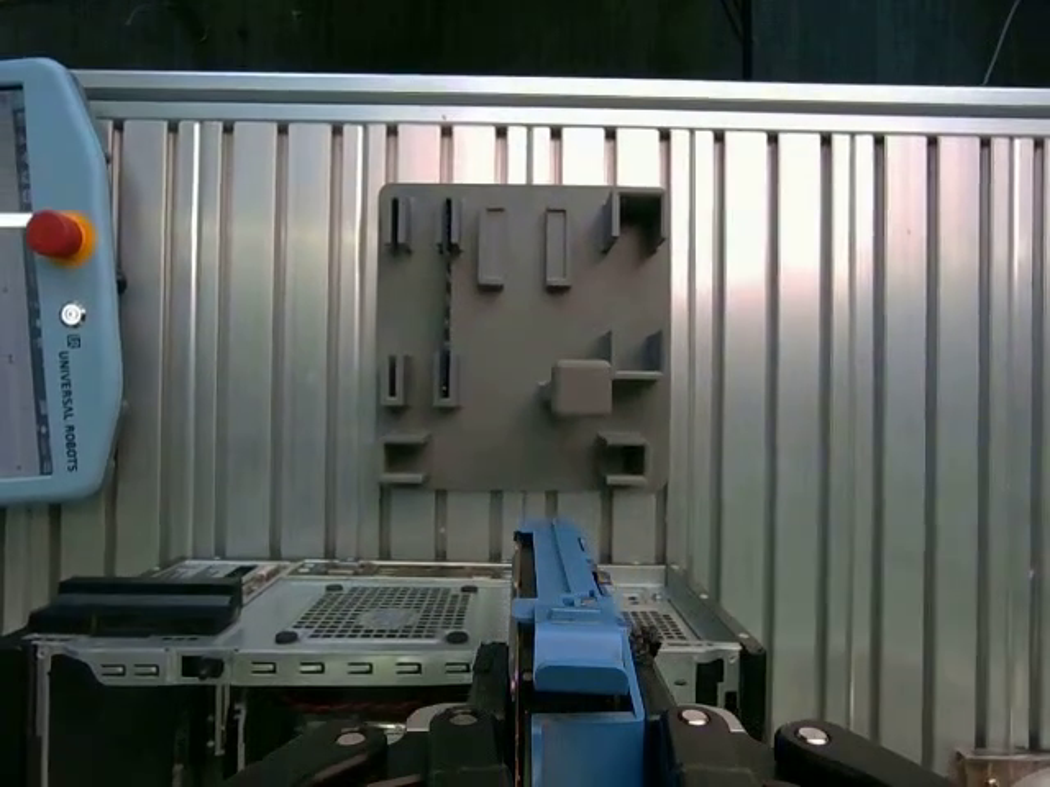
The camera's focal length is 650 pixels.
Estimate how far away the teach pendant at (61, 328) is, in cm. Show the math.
Physical size ≈ 28.7 cm
Edges: (61, 66), (61, 500)
Size in pixels = 500 - 66 = 434 px
Depth = focal length · physical size / size in pixels = 650 · 28.7 / 434 = 43.0 cm
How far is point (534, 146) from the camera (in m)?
0.467
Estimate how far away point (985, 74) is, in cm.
130.0
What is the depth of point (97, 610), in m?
0.315
